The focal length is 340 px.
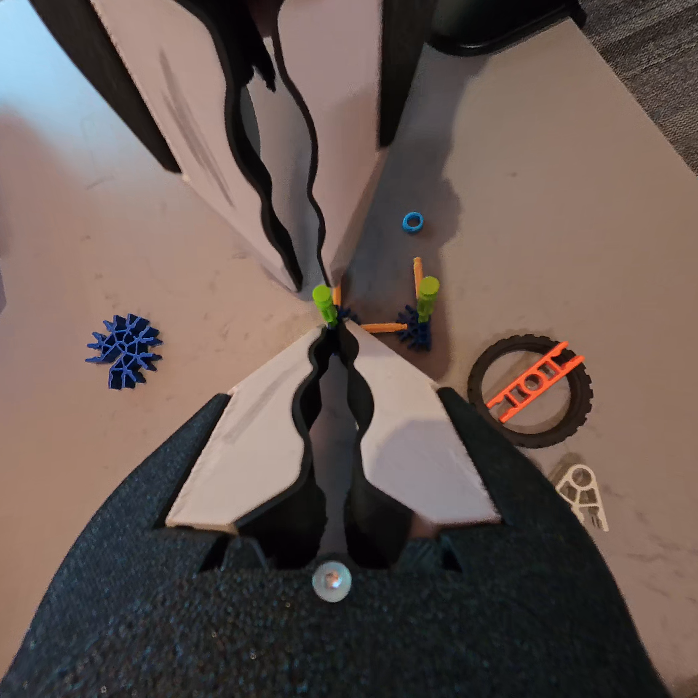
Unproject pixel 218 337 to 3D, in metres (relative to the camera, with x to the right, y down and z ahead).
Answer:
(-0.065, -0.006, 0.165)

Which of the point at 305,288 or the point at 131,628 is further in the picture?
the point at 305,288

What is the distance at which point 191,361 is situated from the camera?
164 mm

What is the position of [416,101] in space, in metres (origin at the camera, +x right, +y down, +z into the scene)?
(0.034, -0.126, 0.181)

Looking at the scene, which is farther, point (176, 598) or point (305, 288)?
point (305, 288)

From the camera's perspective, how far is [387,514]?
66 mm

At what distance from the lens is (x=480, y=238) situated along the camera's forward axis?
6.28 inches

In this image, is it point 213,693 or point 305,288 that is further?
point 305,288

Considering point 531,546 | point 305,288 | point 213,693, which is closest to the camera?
point 213,693

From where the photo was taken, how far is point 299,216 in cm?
17.5

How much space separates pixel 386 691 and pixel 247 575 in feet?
0.077

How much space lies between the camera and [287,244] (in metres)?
0.138

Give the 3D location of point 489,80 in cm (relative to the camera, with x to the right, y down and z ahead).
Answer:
(6.9, -13.3, 17.8)

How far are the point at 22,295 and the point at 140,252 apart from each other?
7.4 cm

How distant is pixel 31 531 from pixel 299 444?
0.565 feet

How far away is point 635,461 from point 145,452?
207mm

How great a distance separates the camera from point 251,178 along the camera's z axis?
4.34 inches

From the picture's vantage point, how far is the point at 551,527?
0.062 m

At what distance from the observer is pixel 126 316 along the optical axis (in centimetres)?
17.4

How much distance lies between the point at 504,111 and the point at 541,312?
10.3 cm

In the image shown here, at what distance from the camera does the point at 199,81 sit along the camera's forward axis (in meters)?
0.091

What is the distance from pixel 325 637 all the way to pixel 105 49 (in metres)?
0.133

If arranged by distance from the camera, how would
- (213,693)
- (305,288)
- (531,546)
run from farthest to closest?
(305,288)
(531,546)
(213,693)
